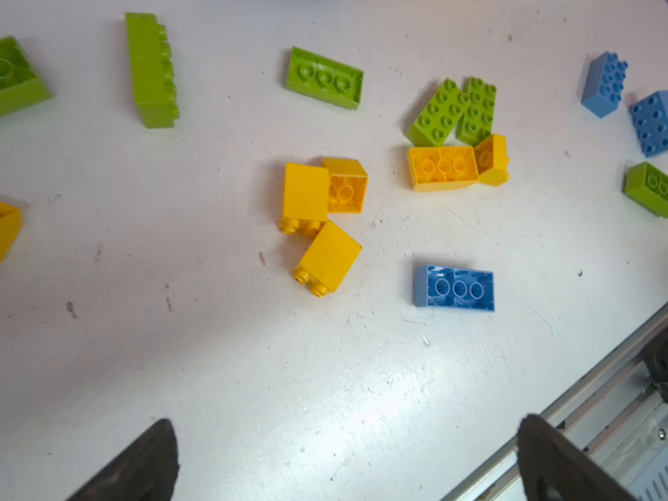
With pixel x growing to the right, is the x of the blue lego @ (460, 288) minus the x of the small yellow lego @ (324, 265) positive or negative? positive
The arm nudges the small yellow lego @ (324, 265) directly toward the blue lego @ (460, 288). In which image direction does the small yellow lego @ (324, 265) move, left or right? right
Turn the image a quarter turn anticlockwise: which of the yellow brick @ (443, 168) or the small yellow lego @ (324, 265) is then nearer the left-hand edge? the yellow brick
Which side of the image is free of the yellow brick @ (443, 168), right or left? left
